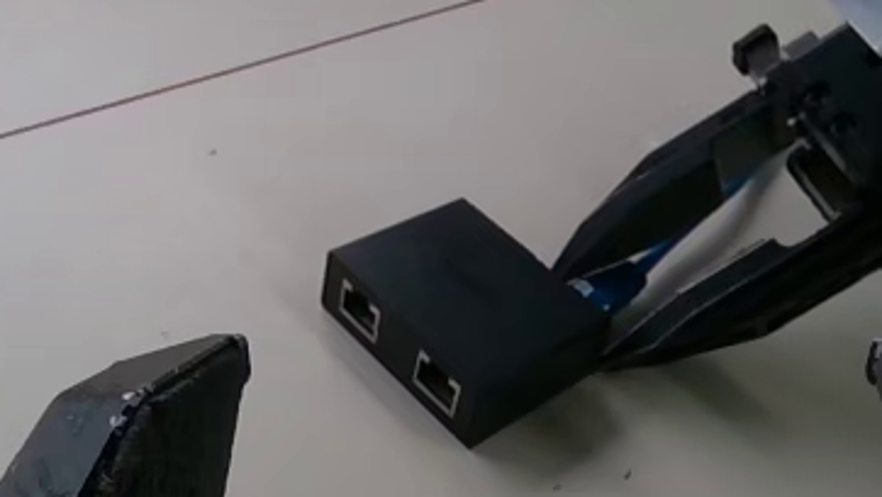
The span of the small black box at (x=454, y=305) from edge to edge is 2.3 inches.
